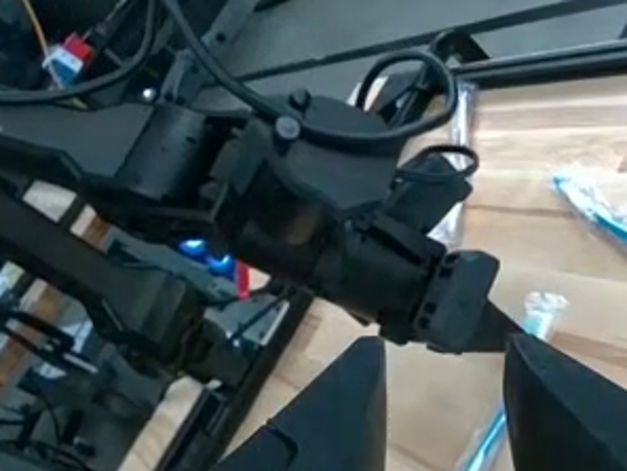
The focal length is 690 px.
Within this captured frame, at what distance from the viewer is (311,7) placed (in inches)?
169.54

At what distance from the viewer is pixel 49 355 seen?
150.2 centimetres

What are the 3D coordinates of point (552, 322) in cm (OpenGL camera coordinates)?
(16.5, -6.0, -45.9)

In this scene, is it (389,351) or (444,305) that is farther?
(389,351)

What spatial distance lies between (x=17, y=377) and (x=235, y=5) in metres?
3.994

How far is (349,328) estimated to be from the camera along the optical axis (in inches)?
25.05

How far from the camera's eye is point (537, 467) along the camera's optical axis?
8.6 centimetres

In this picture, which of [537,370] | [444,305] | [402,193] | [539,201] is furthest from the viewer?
[539,201]

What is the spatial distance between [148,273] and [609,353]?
0.391 m

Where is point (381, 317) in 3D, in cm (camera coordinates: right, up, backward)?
(4.2, -5.0, -41.9)

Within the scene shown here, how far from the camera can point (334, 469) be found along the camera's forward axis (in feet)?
0.211

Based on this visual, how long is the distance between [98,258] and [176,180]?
0.244 meters

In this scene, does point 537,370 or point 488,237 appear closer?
point 537,370

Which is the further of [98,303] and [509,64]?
[509,64]

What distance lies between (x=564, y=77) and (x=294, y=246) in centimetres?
34.5

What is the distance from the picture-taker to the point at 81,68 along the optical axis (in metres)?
3.800

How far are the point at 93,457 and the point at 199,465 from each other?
3.801 feet

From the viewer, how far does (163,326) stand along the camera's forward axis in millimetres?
615

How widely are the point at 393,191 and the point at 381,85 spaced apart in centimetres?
47.4

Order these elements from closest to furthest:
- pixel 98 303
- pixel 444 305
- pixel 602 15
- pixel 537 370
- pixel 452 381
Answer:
pixel 537 370 → pixel 444 305 → pixel 452 381 → pixel 98 303 → pixel 602 15

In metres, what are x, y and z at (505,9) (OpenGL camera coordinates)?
(0.722, 0.847, -2.533)

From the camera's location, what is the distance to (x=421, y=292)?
0.407 m

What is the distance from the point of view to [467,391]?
0.484 metres
